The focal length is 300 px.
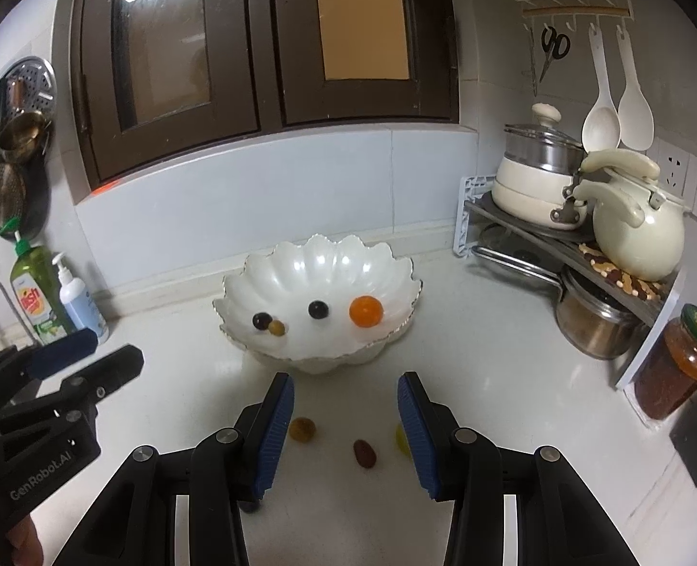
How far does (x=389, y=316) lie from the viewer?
398 mm

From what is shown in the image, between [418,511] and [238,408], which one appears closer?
[418,511]

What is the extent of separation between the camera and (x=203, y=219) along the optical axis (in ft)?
1.493

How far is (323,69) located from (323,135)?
0.143 meters

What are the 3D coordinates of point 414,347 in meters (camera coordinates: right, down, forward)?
(0.088, 0.084, 0.381)

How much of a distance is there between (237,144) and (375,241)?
11.93 inches

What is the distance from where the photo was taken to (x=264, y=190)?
0.460 metres

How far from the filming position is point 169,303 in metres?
0.497

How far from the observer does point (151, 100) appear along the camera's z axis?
0.378 metres

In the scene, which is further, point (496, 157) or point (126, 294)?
point (496, 157)

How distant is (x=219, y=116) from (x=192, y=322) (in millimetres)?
364

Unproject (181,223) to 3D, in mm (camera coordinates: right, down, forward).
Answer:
(-285, -106, 445)

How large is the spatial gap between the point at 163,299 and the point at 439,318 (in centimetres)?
49.4

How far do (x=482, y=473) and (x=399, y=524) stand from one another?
0.712 feet

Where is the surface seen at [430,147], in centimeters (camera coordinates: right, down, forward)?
(14.9, -24.8, 48.9)

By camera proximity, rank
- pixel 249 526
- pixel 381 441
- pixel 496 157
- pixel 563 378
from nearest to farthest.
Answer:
1. pixel 249 526
2. pixel 381 441
3. pixel 563 378
4. pixel 496 157

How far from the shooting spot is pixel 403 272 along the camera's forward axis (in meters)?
0.427

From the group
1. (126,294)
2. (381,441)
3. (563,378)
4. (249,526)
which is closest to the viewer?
(249,526)

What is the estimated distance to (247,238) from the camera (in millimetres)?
497

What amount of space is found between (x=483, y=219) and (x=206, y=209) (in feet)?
1.657

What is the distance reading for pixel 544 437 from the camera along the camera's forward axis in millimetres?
242

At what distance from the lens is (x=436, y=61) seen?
45.4 cm
